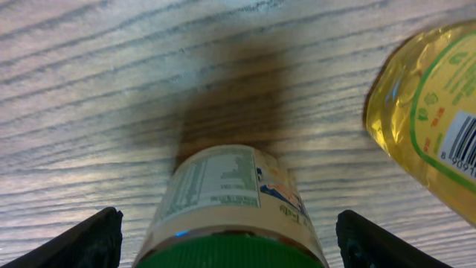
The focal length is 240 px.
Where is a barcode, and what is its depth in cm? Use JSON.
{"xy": [458, 148], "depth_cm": 7.0}
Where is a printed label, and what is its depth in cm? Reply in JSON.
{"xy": [443, 108], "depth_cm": 7.6}
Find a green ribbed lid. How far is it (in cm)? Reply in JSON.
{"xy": [224, 250], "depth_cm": 6.3}
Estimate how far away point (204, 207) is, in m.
0.077
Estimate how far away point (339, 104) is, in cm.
11.4
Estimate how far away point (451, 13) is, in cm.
10.0
